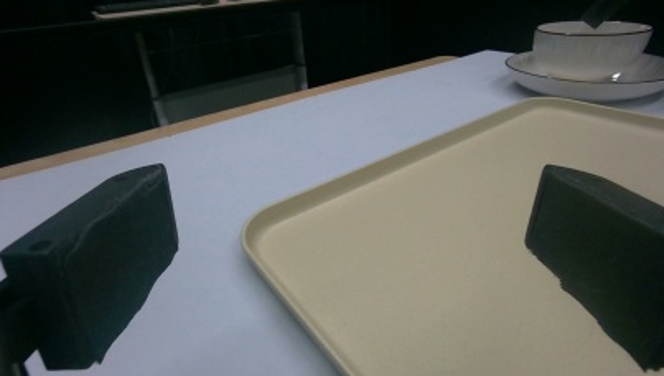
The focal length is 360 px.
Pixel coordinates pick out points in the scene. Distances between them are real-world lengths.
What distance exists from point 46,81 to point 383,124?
149.6cm

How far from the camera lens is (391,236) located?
22.3 centimetres

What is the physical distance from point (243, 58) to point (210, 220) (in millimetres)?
1533

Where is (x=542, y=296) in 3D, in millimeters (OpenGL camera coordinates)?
(105, -54, -177)

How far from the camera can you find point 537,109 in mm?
396

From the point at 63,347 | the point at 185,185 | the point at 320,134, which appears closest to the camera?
the point at 63,347

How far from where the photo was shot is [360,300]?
180 mm

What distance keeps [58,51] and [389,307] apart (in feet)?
5.33

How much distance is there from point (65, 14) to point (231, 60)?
2.061ft

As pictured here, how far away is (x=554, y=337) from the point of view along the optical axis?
158 millimetres

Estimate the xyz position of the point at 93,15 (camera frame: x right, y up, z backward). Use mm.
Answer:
(-758, 547, -1114)

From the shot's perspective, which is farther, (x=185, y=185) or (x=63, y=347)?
(x=185, y=185)

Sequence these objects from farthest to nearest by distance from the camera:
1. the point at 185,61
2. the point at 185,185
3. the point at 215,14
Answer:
the point at 185,61
the point at 215,14
the point at 185,185

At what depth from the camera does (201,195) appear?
280mm

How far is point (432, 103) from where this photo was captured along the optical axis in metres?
0.45

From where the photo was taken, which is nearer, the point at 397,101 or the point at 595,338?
the point at 595,338

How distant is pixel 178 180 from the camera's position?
0.30m

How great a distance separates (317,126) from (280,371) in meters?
0.29

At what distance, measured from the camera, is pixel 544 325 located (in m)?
0.16

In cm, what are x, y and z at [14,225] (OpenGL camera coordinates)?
(-23.3, -2.7, -25.6)

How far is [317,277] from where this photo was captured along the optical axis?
19.5cm

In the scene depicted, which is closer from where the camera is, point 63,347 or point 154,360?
point 63,347

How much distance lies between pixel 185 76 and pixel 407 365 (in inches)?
64.82
